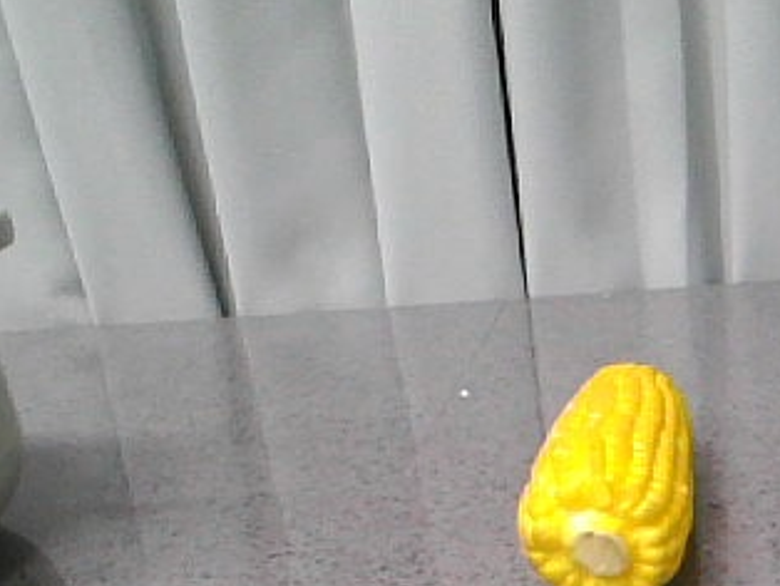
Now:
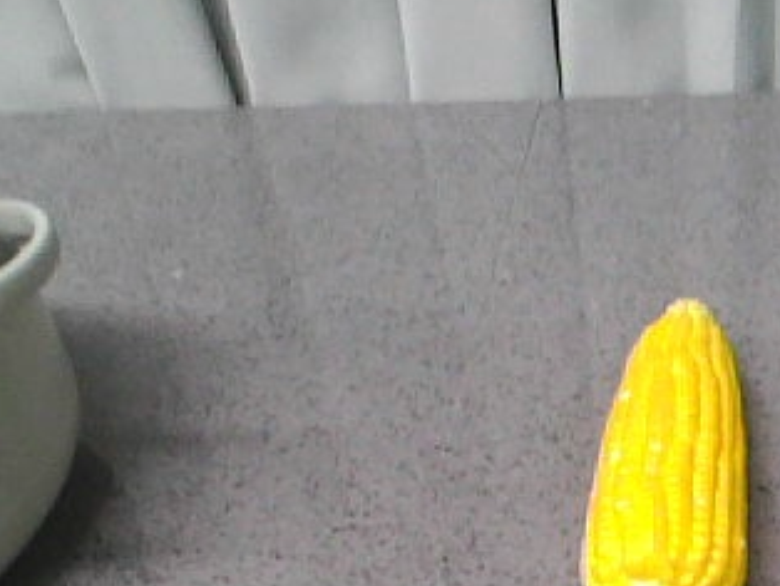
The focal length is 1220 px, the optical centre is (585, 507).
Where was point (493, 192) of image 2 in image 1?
[457, 349]
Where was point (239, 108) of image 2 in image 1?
[224, 317]
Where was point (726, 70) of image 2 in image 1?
[678, 270]
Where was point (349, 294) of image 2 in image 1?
[310, 414]
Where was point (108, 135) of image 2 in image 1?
[97, 339]
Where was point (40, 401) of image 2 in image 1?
out of view
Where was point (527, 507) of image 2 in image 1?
[472, 531]
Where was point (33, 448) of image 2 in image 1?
out of view
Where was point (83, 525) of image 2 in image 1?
[9, 567]
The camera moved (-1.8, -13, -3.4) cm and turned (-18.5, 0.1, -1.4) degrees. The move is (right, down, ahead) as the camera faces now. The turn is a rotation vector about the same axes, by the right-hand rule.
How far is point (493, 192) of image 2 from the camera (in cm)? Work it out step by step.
In image 1: (457, 349)
Lens distortion: small
With the camera's turn undone = (457, 349) rotated by (18.5, -0.1, 1.4) degrees = (451, -89)
Shift in y = -89 − 192 = -281 px
Pixels from centre = -89 − 507 = -596 px
Depth = (focal length × move down − pixels from centre × move ahead) ÷ shift = (1220 × (-13) − (-596) × (-3.4)) ÷ (-281) = (-15860 − 2026.4) ÷ (-281) = -17886.4 ÷ (-281) = 63.7 cm
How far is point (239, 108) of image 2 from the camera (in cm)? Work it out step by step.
In image 1: (224, 317)
Lens distortion: small
With the camera's turn undone = (224, 317) rotated by (18.5, -0.1, 1.4) degrees = (191, -135)
Shift in y = -135 − 108 = -243 px
Pixels from centre = -135 − 507 = -642 px
Depth = (focal length × move down − pixels from centre × move ahead) ÷ shift = (1220 × (-13) − (-642) × (-3.4)) ÷ (-243) = (-15860 − 2182.8) ÷ (-243) = -18042.8 ÷ (-243) = 74.3 cm
